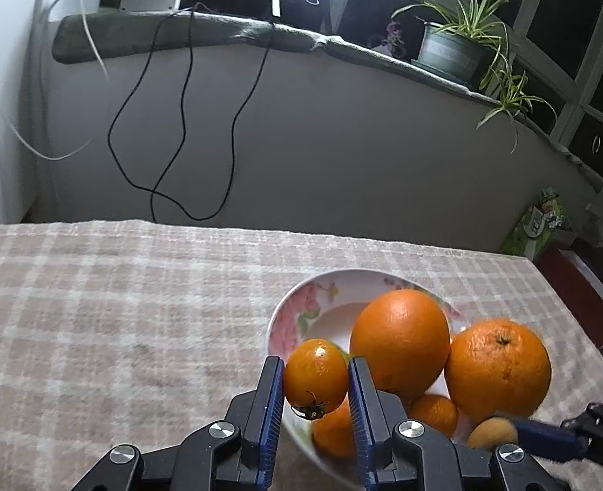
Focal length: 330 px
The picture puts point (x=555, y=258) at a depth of 29.1 inches.
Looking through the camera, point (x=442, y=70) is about 22.7 inches away.
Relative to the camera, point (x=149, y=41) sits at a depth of 15.0 inches.
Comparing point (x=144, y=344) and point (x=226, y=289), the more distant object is point (x=226, y=289).
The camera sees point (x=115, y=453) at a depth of 2.4 inches.
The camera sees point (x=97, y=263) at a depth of 9.3 inches.
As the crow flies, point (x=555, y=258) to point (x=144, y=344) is 38.9 inches.
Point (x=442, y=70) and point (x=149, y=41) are 21.5 inches apart.
